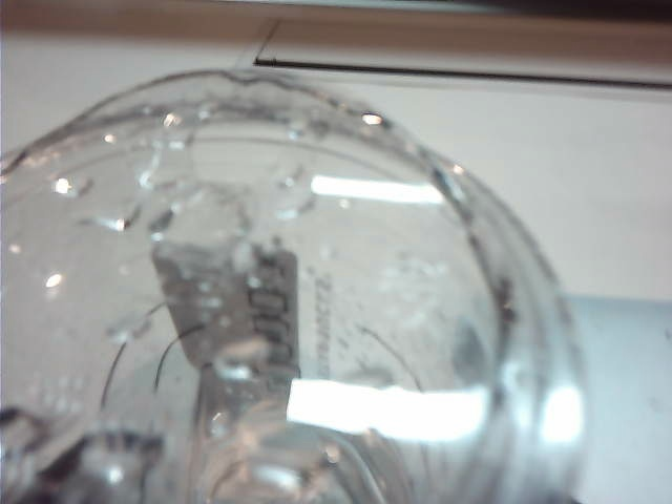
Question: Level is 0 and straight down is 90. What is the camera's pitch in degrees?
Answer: 46°.

